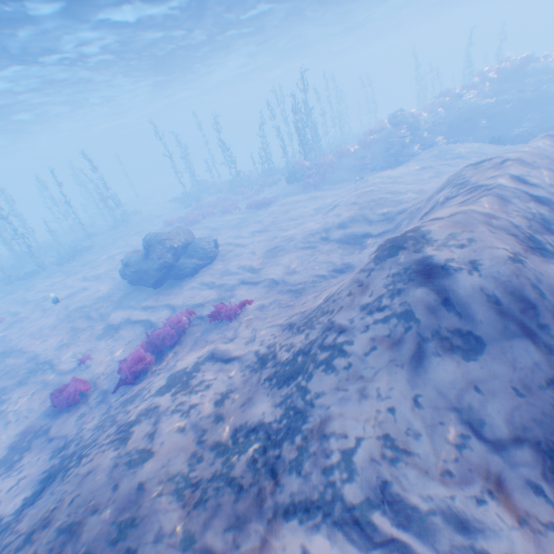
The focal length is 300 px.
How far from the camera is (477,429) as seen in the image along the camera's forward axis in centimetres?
358

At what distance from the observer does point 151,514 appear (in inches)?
160

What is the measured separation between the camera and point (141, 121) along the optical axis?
6853 centimetres

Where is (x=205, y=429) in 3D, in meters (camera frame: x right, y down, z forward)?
(-1.22, 2.60, 5.22)

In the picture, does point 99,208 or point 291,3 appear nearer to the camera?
point 291,3

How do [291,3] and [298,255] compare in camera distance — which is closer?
[298,255]

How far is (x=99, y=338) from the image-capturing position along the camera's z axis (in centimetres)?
1265

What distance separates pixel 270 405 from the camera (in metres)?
4.94

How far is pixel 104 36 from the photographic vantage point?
60.7ft

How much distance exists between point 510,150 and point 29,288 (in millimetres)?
28605

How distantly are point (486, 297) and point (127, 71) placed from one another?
33.9 meters

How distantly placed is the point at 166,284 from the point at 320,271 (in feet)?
28.1

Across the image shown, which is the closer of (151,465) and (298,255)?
(151,465)

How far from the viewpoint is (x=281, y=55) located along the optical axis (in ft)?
136

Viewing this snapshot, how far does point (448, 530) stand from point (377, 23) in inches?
2145

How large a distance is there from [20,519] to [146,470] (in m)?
2.60

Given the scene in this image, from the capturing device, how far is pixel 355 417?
4.01 meters

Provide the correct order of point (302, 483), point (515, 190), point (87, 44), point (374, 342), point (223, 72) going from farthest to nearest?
point (223, 72), point (87, 44), point (515, 190), point (374, 342), point (302, 483)

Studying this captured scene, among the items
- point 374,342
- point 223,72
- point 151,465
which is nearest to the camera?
point 374,342

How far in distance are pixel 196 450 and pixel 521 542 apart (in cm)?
421

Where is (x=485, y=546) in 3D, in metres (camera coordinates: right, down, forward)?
(2.10, 2.71, 2.99)

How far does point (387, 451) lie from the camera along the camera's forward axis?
3.66m

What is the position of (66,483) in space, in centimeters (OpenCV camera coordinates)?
(-363, 357, 535)
